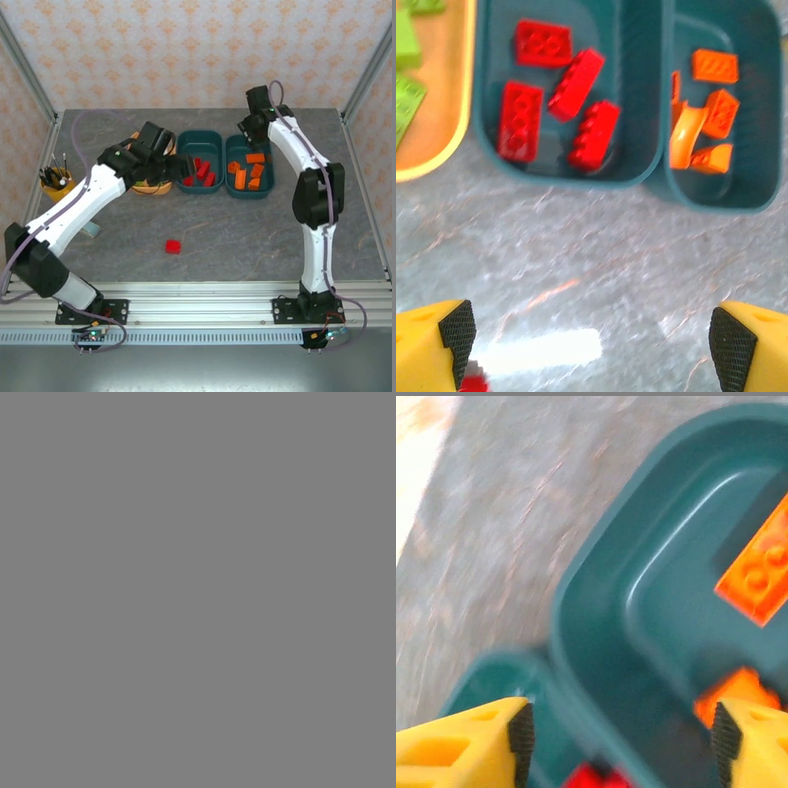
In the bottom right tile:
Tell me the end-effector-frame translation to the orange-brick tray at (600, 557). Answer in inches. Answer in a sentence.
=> I can touch the orange-brick tray at (600, 557) with my fingertips by moving 0.4 inches left, 0.2 inches up and 3.8 inches forward.
